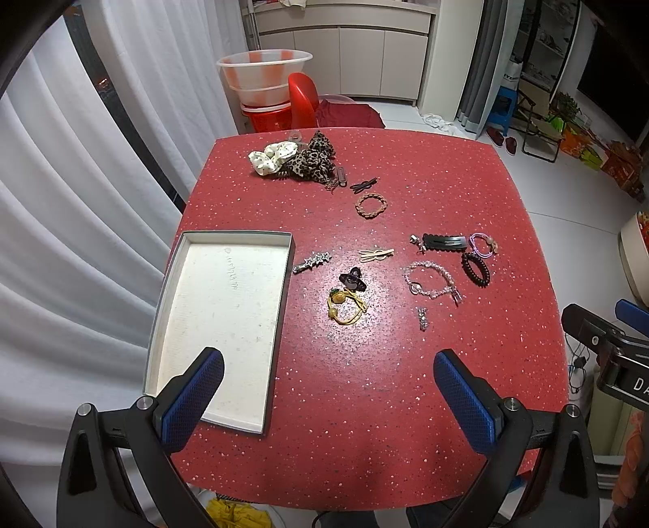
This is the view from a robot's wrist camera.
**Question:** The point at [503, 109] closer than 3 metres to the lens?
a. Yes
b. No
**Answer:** a

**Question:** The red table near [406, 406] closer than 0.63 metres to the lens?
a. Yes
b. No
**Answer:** a

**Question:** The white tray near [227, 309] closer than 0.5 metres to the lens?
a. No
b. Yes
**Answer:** b

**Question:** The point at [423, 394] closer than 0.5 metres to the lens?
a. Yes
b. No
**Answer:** a

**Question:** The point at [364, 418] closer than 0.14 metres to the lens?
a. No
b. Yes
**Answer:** a

